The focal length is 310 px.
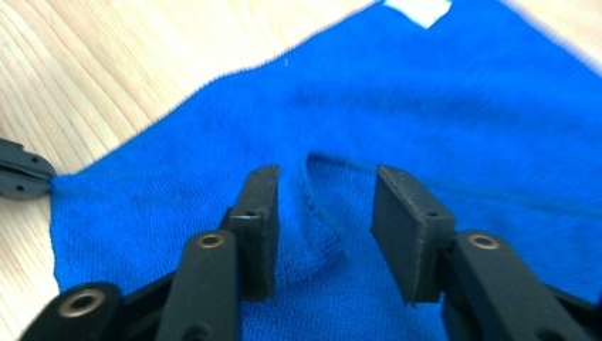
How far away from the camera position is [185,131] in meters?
0.176

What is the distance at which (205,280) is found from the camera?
0.058 m

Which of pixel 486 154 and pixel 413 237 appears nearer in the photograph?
pixel 413 237

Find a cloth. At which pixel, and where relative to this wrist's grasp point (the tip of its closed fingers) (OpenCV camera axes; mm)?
[442,115], offset (65, -37, 48)

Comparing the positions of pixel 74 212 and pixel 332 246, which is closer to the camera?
pixel 332 246

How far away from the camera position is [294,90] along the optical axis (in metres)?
0.175

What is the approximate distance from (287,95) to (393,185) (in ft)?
0.346

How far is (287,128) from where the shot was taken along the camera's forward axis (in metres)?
0.167

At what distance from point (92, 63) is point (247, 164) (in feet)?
0.471

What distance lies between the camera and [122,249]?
15.3 centimetres

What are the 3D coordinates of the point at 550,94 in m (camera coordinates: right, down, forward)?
(0.129, -0.039, 0.157)

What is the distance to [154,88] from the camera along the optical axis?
19.5cm

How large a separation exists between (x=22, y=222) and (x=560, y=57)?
1.006ft

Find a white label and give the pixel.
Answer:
[418, 10]

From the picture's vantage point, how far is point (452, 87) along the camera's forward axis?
0.545 ft

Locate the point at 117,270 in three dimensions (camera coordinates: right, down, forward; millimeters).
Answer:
(-87, 47, 146)

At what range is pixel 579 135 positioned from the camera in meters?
0.147

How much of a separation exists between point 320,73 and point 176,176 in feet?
0.325
